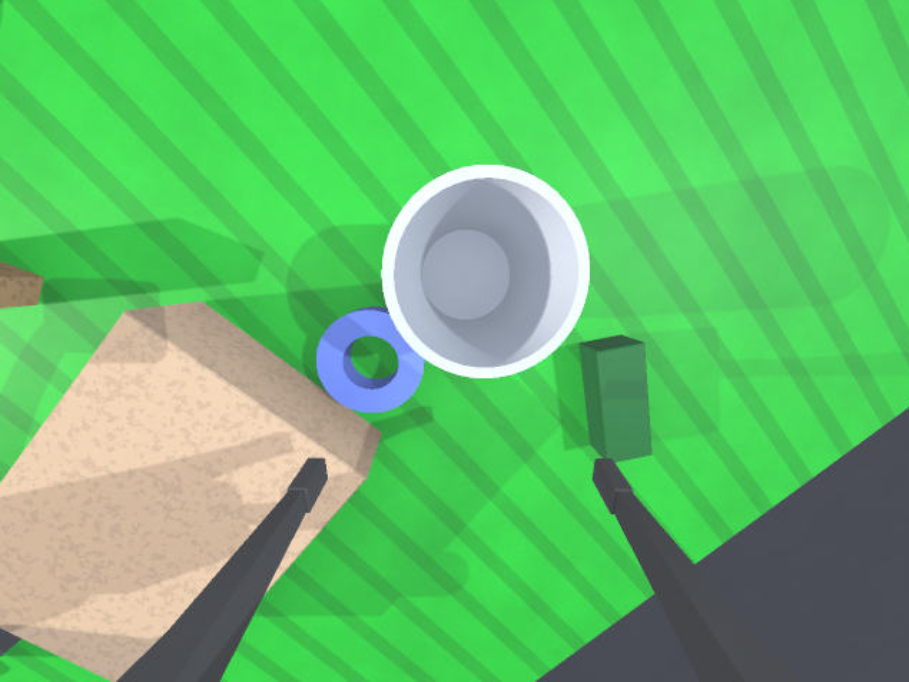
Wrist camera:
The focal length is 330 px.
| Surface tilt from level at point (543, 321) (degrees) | 86 degrees |
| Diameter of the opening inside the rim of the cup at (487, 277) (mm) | 67 mm |
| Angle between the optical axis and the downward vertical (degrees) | 12 degrees |
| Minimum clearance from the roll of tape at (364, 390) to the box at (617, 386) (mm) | 100 mm |
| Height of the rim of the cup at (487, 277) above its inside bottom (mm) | 83 mm |
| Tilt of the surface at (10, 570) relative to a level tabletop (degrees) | 0 degrees |
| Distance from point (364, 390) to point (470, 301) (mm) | 82 mm |
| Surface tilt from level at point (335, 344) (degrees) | 0 degrees |
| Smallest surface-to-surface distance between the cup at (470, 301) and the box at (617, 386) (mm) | 53 mm |
